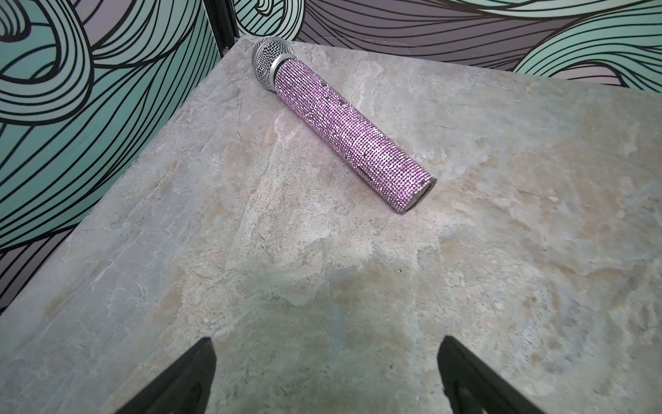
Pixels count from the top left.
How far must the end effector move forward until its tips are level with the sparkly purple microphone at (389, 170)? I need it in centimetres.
~11.1 cm
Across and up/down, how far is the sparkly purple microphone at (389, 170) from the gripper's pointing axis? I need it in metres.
right by 0.051 m, up by 0.035 m
